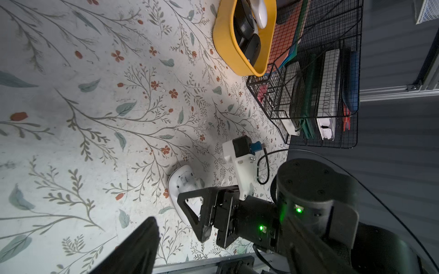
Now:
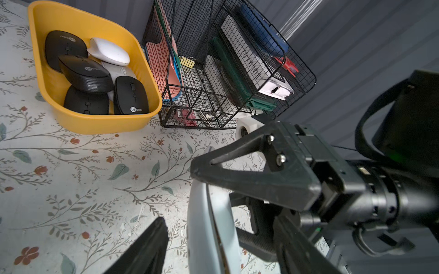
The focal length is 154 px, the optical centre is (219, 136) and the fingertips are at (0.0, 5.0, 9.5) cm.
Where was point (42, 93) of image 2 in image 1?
[230, 7]
